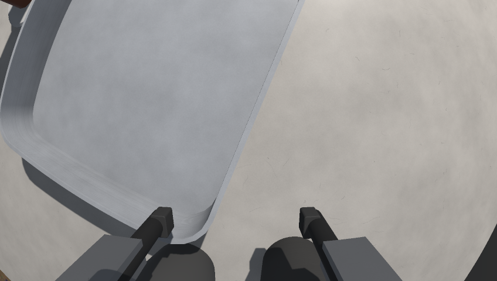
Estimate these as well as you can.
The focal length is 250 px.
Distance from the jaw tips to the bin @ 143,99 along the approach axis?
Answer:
6.7 cm or so.
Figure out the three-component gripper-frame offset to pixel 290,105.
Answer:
Head 4.4 cm to the right, 7.2 cm up and 7.0 cm forward.
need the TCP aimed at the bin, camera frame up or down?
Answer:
Shift up, then it points at the bin.
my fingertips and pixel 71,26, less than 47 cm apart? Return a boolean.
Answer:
True
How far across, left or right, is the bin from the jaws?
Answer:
From here, 8.7 cm to the left.
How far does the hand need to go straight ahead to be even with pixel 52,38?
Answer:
Still 6.6 cm.
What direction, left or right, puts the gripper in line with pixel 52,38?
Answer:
From what I can see, left.
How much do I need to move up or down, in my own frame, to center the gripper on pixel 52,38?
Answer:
Just 15.4 cm up.
